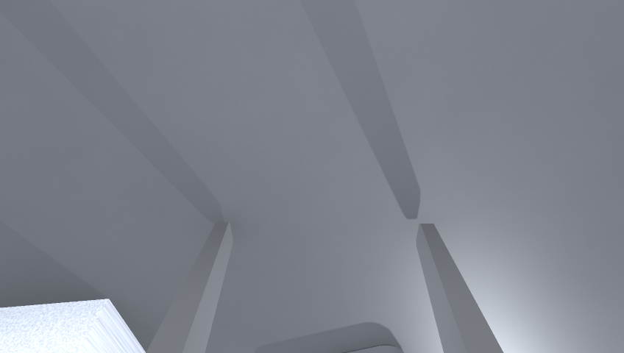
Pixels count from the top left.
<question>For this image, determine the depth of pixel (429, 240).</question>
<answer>12.1 centimeters.</answer>
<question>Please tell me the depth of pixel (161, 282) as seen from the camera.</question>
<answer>15.5 centimeters.</answer>
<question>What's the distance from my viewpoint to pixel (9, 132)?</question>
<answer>11.7 centimeters.</answer>
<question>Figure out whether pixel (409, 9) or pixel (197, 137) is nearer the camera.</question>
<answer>Pixel (409, 9).</answer>
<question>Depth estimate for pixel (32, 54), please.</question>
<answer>10.3 centimeters.</answer>
